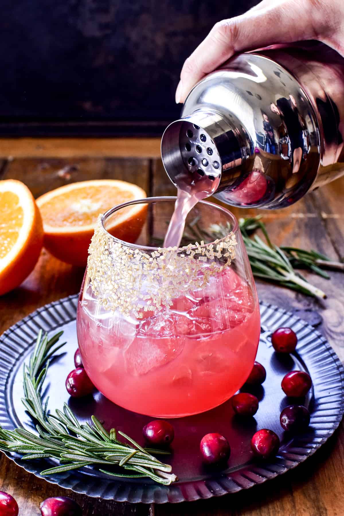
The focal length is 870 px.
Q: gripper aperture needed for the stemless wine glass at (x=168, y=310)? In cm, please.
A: 8.6
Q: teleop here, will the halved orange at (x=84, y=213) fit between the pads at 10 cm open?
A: Yes.
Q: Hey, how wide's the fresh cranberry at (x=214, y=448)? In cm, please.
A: 1.5
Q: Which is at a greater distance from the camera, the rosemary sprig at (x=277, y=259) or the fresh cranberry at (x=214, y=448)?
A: rosemary sprig
